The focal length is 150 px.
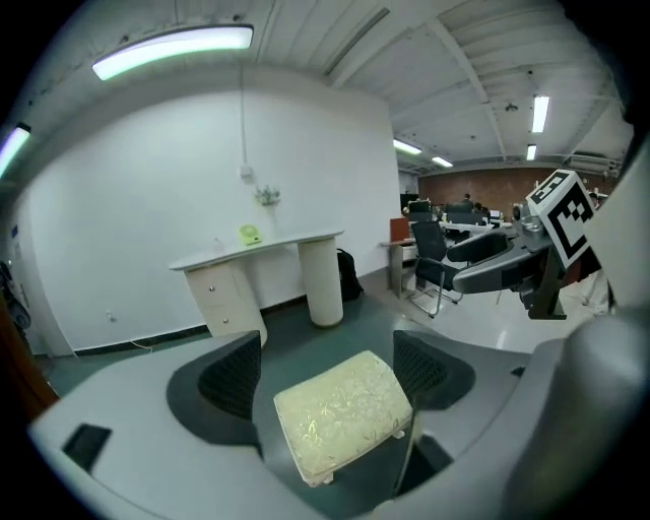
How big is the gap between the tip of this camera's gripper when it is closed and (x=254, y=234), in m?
1.054

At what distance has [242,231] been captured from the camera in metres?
0.969

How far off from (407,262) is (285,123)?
87.10 inches

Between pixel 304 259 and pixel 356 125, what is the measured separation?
6.026 ft

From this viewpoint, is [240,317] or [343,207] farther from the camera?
[343,207]

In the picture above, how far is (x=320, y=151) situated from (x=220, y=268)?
1.449 meters

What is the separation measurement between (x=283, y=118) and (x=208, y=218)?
1.190m

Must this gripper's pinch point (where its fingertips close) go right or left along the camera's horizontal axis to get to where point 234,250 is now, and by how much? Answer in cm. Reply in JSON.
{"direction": "left", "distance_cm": 58.1}

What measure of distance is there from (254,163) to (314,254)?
0.985m

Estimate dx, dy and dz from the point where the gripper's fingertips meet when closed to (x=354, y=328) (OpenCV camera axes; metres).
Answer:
(0.214, 0.544, 1.111)

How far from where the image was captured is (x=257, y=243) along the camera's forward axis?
968 mm

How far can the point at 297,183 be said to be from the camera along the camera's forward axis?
137.6 centimetres

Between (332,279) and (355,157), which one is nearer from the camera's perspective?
(332,279)

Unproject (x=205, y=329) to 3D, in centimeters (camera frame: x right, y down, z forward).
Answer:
(-115.6, 67.2, 113.5)

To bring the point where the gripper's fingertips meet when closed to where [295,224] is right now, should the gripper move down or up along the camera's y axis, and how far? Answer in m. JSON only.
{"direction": "up", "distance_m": 0.376}

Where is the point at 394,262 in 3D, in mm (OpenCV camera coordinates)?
(956, 63, 2125)

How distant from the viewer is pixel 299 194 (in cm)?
141.0

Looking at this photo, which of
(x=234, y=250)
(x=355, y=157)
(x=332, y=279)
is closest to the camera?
(x=234, y=250)

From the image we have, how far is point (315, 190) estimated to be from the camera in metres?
1.484

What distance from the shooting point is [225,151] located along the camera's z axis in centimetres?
100.1

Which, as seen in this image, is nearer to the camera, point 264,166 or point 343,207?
point 264,166

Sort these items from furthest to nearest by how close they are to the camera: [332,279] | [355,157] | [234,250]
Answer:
[355,157] > [332,279] > [234,250]

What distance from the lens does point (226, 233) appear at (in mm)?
1154

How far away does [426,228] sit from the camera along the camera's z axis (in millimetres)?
1776

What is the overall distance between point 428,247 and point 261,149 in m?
2.109

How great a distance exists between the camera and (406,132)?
2772 millimetres

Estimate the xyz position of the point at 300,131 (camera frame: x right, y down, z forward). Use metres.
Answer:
(-0.288, -1.278, 1.271)
